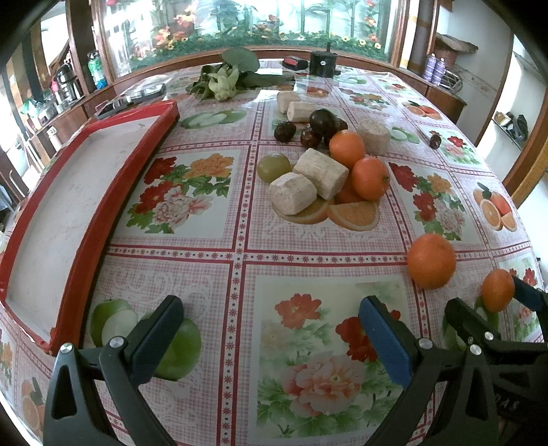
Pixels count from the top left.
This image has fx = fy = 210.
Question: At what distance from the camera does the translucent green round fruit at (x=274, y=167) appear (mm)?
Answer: 148 millimetres

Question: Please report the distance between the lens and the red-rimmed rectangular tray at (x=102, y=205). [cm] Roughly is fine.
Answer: 12 centimetres

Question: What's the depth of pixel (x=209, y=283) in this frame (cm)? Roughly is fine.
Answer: 12 centimetres

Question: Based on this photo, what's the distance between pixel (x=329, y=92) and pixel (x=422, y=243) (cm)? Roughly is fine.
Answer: 31 centimetres

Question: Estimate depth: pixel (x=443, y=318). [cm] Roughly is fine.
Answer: 10 centimetres

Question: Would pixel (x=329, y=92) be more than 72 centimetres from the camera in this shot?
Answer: nope

